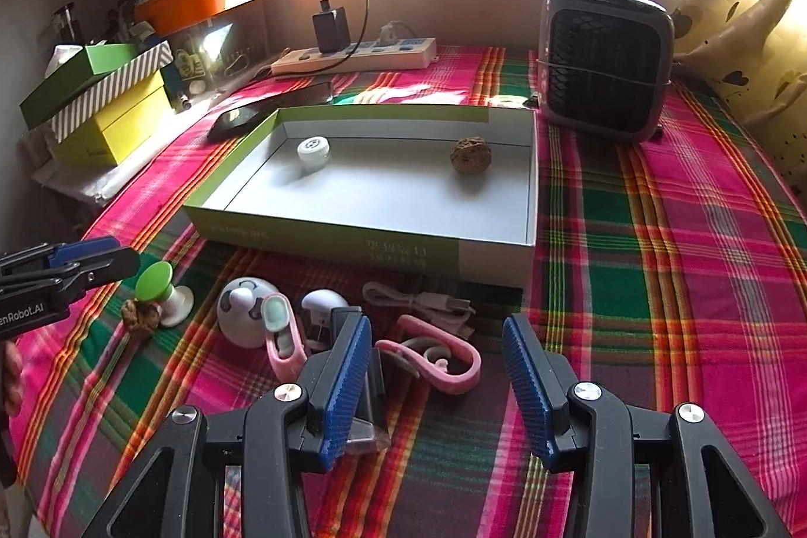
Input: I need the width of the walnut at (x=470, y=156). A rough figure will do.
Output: 0.03 m
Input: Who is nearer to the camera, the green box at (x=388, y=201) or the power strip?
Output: the green box
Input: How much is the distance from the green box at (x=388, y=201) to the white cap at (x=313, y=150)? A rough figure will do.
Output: 0.08 m
